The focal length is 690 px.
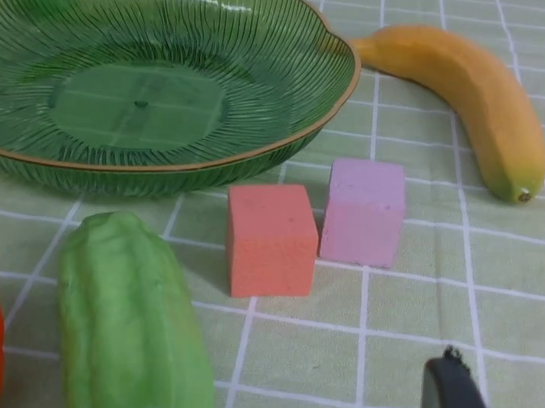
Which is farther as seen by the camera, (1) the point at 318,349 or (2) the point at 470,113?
(2) the point at 470,113

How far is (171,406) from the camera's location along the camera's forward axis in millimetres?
210

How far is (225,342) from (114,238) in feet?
0.21

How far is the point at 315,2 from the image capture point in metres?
0.57

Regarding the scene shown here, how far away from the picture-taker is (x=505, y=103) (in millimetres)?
389

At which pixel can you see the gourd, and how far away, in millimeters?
(134, 351), 220 millimeters

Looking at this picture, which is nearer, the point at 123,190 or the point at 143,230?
the point at 143,230

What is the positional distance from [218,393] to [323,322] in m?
0.06

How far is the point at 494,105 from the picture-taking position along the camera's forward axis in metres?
0.39

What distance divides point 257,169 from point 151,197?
5.6 centimetres

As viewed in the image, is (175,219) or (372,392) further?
(175,219)

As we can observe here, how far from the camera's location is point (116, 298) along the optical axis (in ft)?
0.77

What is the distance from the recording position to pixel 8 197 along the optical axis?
13.63 inches

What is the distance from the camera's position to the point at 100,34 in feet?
1.56

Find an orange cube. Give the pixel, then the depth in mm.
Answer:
(272,239), 283 mm

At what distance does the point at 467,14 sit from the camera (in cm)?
57.2

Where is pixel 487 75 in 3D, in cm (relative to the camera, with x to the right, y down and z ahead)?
(12.4, -7.4, 41.2)

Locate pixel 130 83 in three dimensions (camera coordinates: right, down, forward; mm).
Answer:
(-90, -76, 441)

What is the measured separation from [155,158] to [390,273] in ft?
0.47
